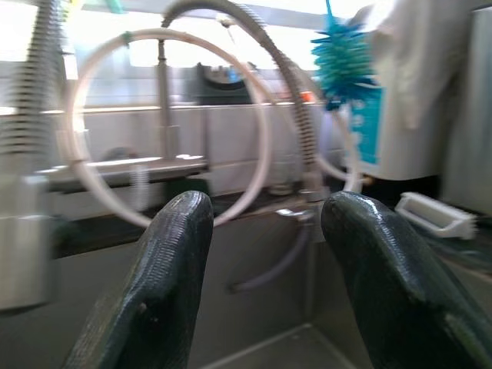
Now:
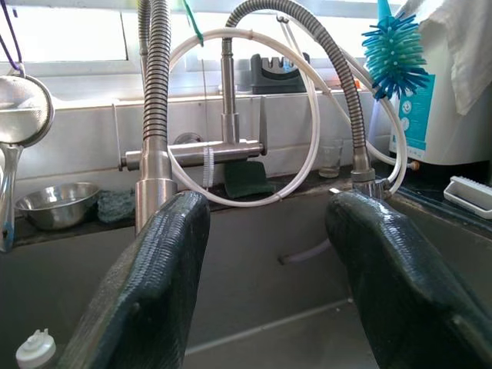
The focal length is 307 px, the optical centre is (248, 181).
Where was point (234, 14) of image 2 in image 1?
[166, 13]
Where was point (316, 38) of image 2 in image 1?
[261, 42]
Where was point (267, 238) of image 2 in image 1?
[215, 265]
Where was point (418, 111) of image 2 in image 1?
[369, 124]
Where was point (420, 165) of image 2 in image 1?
[373, 181]
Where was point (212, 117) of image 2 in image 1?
[149, 130]
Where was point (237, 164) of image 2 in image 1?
[179, 183]
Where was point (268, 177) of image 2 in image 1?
[214, 196]
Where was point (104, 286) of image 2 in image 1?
on the gripper
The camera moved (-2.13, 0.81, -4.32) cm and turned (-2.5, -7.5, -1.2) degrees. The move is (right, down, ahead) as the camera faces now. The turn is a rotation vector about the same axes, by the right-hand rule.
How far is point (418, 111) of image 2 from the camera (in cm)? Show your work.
In image 1: (369, 124)
Lens distortion: small
Without the rotation = (369, 124) rotated by (2.5, 7.5, 1.2) degrees = (421, 109)
Shift in x = 421 - 418 = 3 px, too small to triangulate
Depth ≈ 44.1 cm
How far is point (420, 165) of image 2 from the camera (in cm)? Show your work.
In image 1: (373, 181)
Lens distortion: small
Without the rotation = (373, 181) rotated by (2.5, 7.5, 1.2) degrees = (423, 170)
Shift in y = 170 - 165 = 5 px, too small to triangulate
Depth ≈ 45.7 cm
